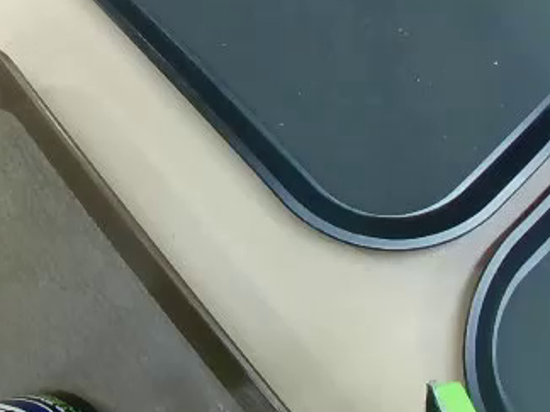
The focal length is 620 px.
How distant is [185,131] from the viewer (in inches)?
10.18

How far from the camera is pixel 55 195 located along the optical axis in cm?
25.6

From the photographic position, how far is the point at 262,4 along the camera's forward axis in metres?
0.263

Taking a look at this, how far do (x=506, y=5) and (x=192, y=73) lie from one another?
143 mm

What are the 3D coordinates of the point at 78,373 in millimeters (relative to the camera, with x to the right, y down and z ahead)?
(-81, 71, 242)

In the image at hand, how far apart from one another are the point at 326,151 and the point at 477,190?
64mm

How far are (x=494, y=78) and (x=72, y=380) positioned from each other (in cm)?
22.0

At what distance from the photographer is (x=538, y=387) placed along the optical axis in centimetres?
22.7

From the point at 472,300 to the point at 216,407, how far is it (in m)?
0.110

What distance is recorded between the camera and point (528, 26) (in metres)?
0.251

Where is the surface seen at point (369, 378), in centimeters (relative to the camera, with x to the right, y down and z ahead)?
(3.8, 6.8, 23.6)

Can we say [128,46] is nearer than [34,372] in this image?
No

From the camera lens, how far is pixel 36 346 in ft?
0.807

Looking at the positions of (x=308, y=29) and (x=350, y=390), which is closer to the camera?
(x=350, y=390)

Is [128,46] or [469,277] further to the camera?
[128,46]

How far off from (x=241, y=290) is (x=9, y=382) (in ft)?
0.364

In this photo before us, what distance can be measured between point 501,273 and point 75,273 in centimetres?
17.6

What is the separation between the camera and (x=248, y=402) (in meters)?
0.235

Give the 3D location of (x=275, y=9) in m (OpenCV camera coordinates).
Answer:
(0.002, -0.086, 0.262)

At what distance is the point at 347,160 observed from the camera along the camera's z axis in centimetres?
24.8

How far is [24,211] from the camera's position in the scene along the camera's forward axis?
0.256 m
